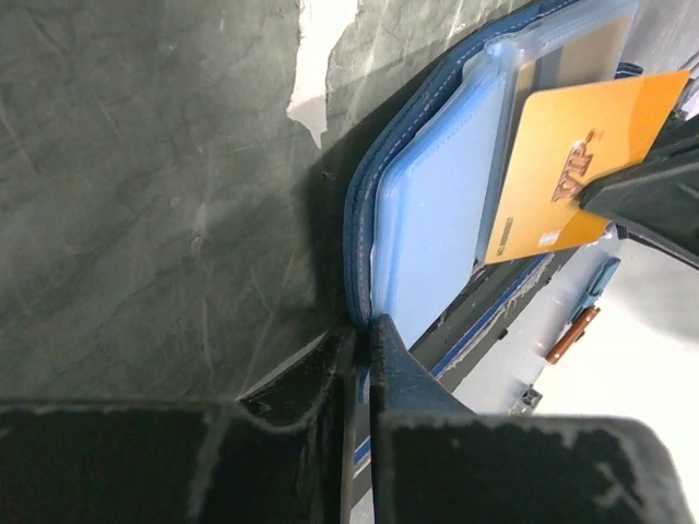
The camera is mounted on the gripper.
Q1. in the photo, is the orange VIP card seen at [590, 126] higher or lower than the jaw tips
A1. higher

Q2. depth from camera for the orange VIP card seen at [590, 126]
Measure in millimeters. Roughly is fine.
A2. around 154 millimeters

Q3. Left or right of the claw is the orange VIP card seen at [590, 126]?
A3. right

